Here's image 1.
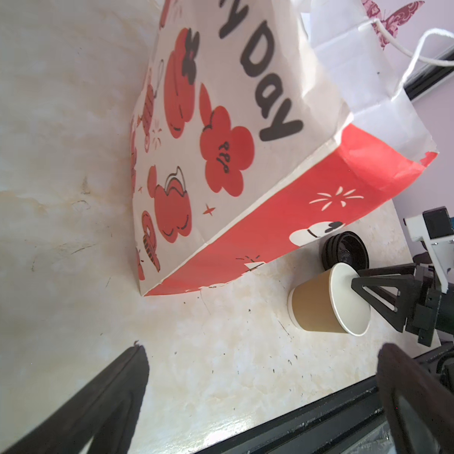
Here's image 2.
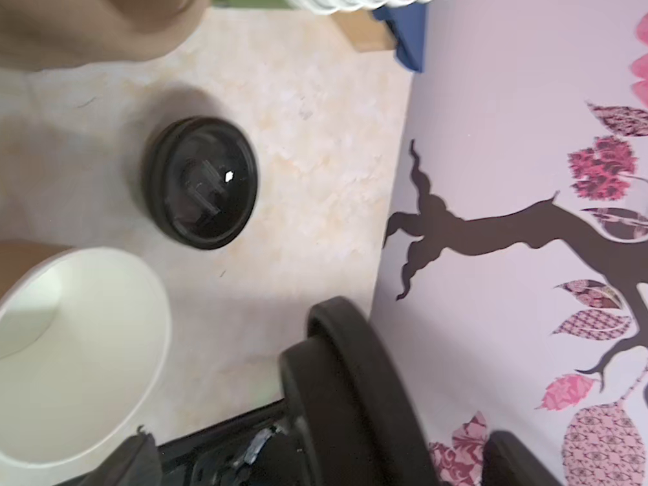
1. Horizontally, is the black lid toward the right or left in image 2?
Left
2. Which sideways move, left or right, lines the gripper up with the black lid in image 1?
Right
